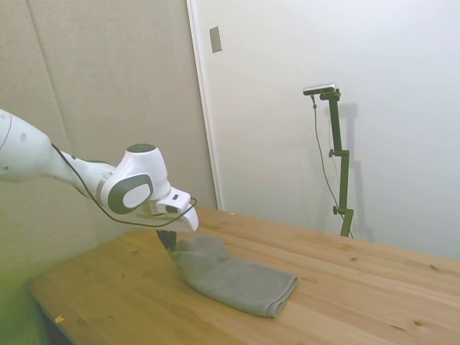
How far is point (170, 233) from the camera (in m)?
0.805
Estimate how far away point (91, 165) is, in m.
0.673
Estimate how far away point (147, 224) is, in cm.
79.7
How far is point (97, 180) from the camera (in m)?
0.640
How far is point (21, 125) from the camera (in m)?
0.446
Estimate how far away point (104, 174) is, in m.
0.646
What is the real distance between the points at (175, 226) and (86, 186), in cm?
24.7
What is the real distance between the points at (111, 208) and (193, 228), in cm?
22.8
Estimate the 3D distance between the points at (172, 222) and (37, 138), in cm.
39.6
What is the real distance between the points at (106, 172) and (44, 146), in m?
0.186
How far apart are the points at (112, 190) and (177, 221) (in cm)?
21.2
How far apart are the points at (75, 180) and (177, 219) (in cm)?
26.7
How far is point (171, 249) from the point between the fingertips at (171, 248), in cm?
1.4
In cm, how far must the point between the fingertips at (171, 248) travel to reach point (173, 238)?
5.0
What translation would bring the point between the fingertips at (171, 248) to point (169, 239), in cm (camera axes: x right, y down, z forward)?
0.4, -3.5, -3.7
